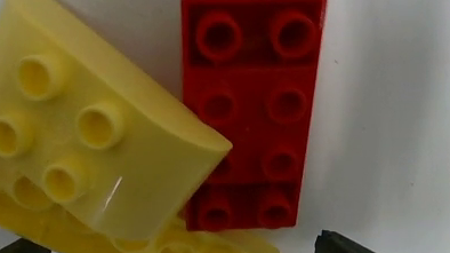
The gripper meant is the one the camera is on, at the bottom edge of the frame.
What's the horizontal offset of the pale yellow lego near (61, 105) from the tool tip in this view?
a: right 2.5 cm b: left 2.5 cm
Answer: b
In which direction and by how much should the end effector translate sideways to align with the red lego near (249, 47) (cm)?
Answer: Right 1.7 cm.
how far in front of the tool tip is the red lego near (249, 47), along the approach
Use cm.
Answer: 0.8 cm.
